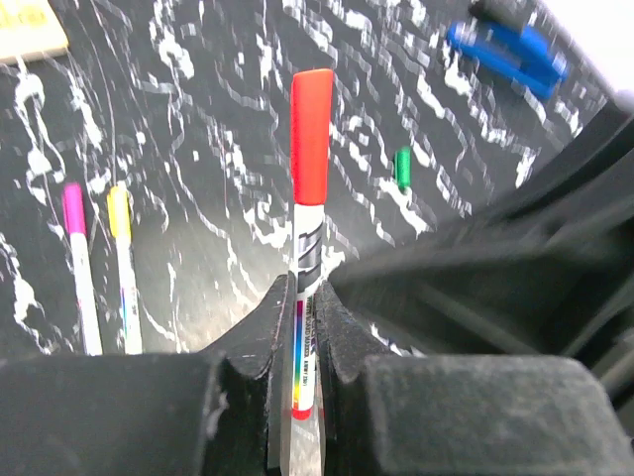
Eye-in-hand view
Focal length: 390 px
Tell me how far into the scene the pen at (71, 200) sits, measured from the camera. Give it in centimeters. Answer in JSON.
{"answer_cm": 29}

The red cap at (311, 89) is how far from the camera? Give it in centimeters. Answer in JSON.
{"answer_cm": 12}

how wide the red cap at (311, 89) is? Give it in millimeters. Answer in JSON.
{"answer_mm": 12}

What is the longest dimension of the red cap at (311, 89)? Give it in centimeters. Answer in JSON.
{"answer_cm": 4}

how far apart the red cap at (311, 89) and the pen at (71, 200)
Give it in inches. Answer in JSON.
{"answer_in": 10}

